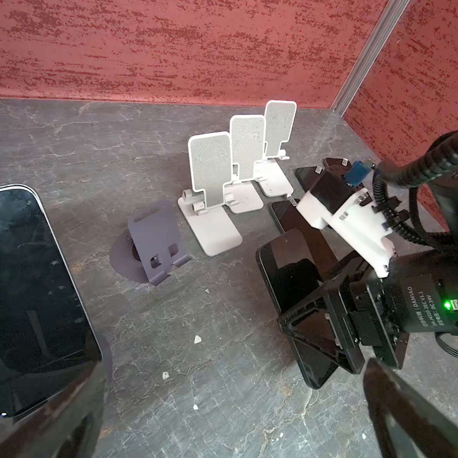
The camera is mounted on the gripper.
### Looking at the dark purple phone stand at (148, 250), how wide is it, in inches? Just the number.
3.8

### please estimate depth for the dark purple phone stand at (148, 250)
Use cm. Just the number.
29.6

